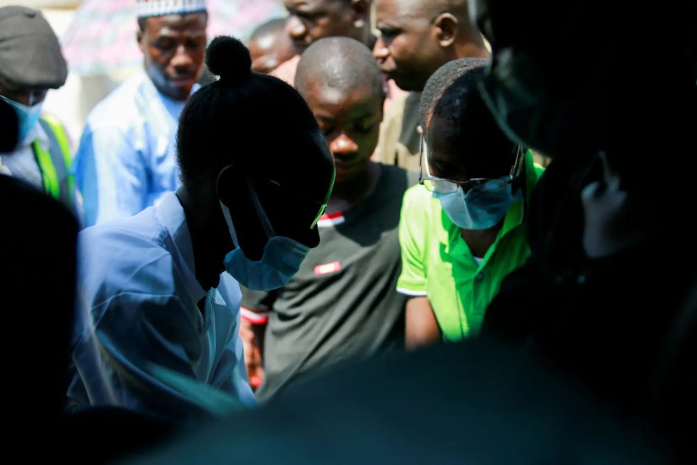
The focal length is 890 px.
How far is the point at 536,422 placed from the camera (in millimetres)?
681

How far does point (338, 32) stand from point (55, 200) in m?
3.76

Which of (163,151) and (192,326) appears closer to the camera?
(192,326)

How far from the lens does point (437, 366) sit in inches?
27.3

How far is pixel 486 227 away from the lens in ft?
8.93

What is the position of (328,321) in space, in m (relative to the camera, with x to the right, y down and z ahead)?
(-0.07, 0.32, 3.19)

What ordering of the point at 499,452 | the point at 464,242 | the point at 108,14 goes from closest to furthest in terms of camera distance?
the point at 499,452 < the point at 464,242 < the point at 108,14

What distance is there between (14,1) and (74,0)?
29.3 inches

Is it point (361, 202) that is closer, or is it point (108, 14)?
point (361, 202)

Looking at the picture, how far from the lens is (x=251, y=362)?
354 cm

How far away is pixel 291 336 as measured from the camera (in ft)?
10.7

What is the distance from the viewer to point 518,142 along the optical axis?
4.66 feet

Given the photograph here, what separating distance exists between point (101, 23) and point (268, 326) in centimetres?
308

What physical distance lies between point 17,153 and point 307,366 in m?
1.53

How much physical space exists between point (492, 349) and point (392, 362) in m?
0.08

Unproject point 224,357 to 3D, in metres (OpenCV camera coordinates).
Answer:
(-0.33, 0.33, 2.35)

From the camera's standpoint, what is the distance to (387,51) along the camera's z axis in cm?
399

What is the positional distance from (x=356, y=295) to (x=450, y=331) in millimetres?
600

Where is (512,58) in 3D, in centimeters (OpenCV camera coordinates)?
(23, -25, 125)

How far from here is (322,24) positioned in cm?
456

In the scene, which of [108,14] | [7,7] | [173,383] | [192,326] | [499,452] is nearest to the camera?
[499,452]

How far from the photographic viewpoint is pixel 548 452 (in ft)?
2.17

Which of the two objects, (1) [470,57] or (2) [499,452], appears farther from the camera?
(1) [470,57]
